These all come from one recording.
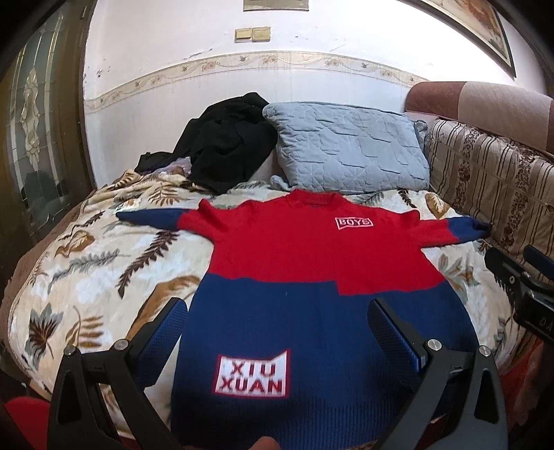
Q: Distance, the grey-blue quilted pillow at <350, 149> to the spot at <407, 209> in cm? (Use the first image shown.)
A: about 25.5 centimeters
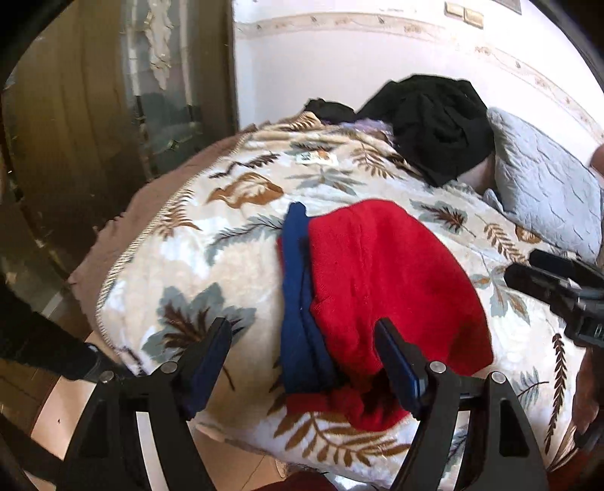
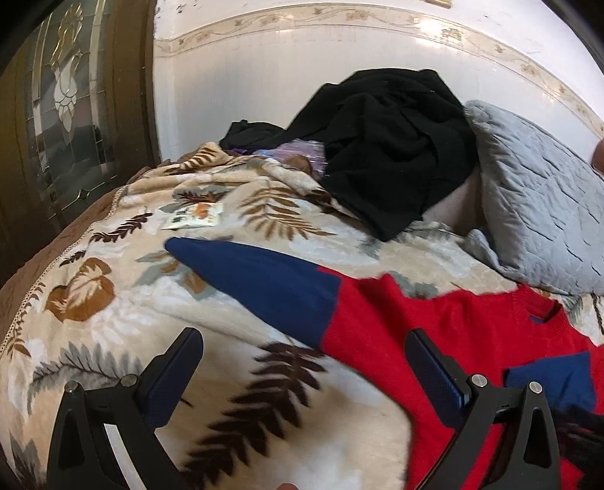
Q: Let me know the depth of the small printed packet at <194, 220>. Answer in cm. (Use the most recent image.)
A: about 35.5 centimeters
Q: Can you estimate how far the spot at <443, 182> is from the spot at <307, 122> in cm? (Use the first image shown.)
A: about 54.4 centimeters
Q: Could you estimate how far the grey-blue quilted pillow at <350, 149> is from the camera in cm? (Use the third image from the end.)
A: about 59.7 centimeters
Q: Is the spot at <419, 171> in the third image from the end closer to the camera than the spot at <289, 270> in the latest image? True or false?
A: false
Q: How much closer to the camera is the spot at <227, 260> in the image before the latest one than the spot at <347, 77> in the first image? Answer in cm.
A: 48.7 centimeters
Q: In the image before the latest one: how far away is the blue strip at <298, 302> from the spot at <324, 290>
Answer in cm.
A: about 2.9 centimeters
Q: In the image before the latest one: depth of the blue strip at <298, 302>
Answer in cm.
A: about 20.4 centimeters
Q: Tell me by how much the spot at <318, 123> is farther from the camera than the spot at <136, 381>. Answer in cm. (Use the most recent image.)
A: about 52.0 centimeters
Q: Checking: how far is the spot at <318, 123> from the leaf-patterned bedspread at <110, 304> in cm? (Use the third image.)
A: about 60.6 centimeters
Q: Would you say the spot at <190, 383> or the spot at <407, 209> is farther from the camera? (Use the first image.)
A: the spot at <407, 209>
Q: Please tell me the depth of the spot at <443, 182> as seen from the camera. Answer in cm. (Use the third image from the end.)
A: about 58.3 centimeters
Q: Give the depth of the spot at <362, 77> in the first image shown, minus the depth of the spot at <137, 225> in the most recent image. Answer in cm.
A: 40.4 centimeters
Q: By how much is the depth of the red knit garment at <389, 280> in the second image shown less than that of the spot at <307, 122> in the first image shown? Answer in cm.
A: 38.0 centimeters
